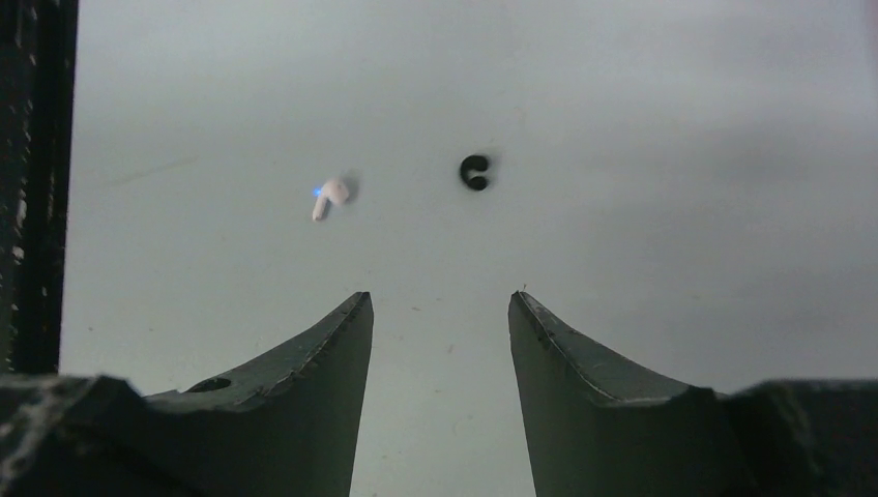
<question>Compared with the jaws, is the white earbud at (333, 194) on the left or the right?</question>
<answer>Pretty sure it's left.</answer>
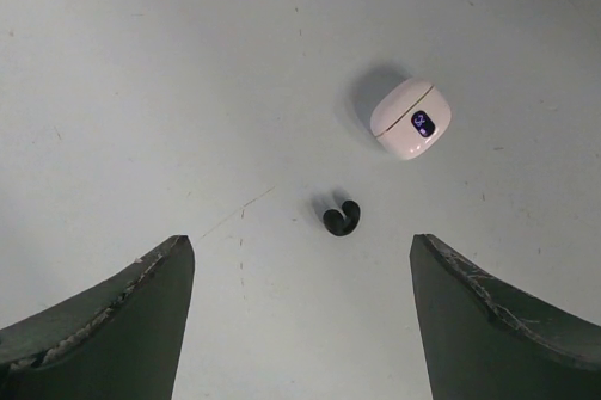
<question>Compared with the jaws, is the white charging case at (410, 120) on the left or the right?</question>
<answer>Pretty sure it's right.</answer>
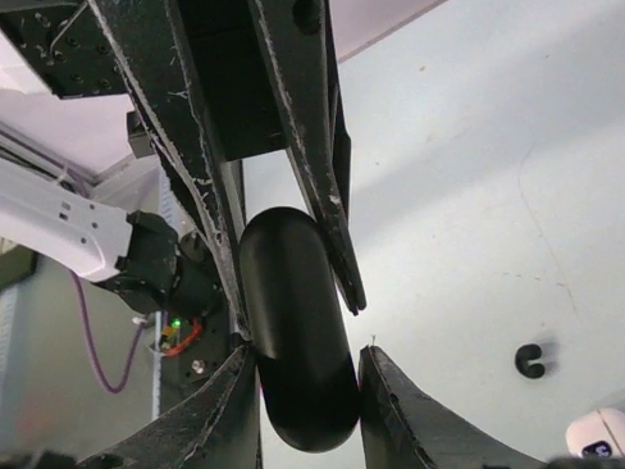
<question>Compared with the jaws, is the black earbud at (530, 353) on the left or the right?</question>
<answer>Pretty sure it's right.</answer>
